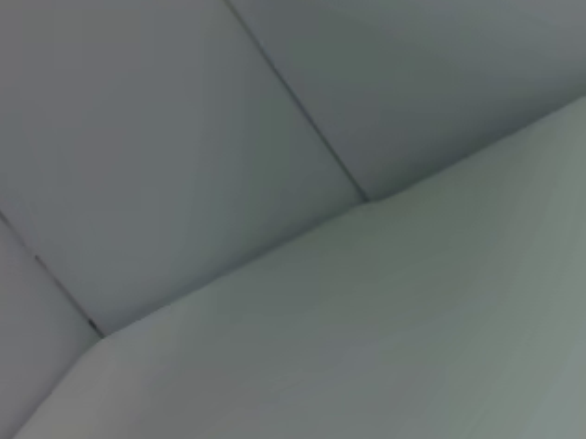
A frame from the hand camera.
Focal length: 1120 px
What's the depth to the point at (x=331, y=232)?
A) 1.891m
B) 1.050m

B

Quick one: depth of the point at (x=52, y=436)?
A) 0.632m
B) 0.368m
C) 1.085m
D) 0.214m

C

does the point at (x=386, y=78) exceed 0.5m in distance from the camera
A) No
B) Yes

B

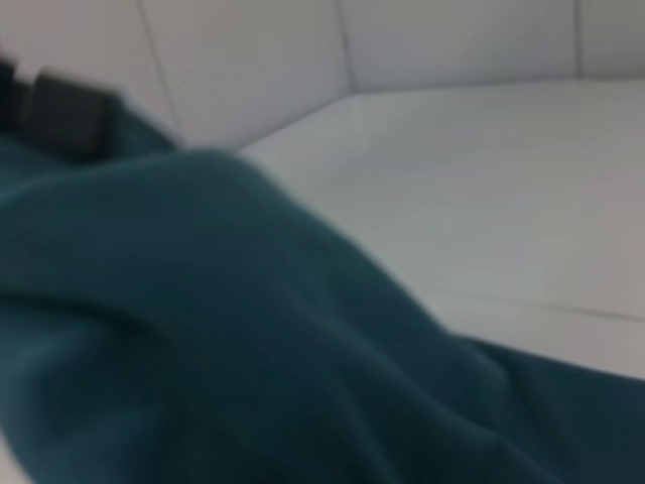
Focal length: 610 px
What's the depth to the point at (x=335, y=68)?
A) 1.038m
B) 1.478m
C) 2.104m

A

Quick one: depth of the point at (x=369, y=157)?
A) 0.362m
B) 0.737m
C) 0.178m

B

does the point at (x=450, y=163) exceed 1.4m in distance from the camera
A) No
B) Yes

A

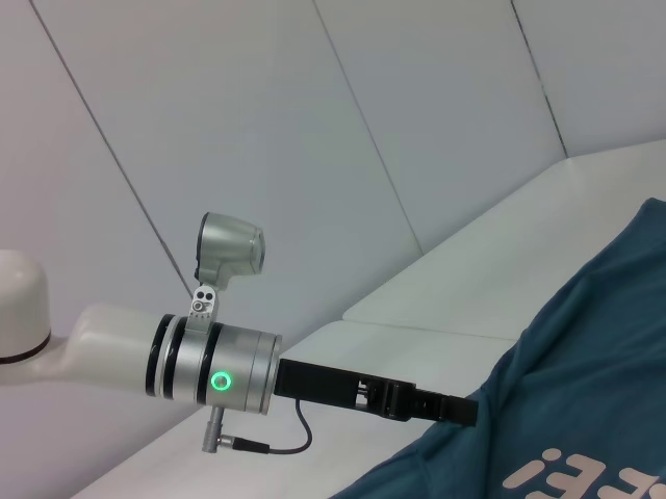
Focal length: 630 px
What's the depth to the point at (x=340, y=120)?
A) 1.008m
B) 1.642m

A

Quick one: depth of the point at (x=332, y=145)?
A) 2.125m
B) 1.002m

B

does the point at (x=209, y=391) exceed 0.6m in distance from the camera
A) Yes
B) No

B

